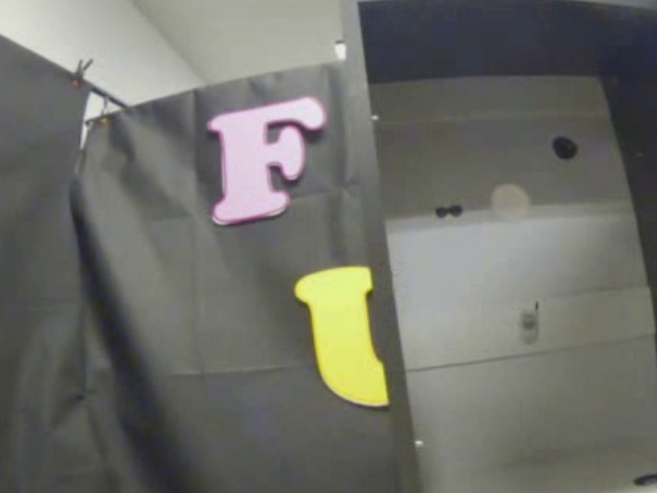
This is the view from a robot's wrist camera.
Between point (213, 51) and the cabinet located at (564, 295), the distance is 112.5 inches.
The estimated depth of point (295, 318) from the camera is 38.7 inches.
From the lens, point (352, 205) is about 42.3 inches away.
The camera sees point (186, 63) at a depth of 111.3 inches.
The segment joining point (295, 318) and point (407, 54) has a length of 23.8 inches.
